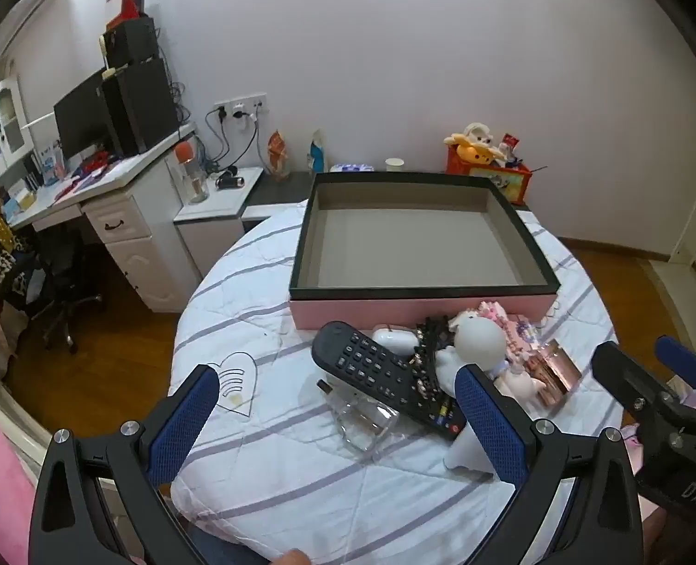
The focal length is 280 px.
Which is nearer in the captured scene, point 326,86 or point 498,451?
point 498,451

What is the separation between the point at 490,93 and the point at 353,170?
716 millimetres

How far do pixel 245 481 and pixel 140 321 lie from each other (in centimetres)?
136.5

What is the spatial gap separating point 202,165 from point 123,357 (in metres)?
1.00

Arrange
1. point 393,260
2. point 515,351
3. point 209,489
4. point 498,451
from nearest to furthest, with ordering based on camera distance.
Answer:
point 498,451
point 209,489
point 515,351
point 393,260

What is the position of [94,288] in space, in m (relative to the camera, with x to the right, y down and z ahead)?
(-1.600, 0.036, 1.270)

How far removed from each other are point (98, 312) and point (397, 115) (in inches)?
74.46

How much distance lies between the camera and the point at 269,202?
1043mm

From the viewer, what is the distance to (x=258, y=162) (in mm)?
1190

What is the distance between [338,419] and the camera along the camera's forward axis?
0.22 meters

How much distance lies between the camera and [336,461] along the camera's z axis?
7.67 inches

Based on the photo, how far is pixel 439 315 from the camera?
0.26m

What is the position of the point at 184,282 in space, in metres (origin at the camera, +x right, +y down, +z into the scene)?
(-0.696, -0.002, 1.079)

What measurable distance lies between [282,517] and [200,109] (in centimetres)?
140.1

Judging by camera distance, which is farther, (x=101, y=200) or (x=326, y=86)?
(x=326, y=86)

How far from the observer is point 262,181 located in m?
1.17

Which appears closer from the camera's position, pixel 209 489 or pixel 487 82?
pixel 209 489

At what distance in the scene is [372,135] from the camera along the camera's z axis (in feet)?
3.61

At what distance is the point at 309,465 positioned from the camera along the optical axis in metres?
0.19

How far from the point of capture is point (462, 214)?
41.5 cm

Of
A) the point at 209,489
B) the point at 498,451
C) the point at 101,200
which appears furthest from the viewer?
the point at 101,200

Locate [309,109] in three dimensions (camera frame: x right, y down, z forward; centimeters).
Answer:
(-15.1, -71.8, 101.8)

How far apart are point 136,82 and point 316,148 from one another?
782mm
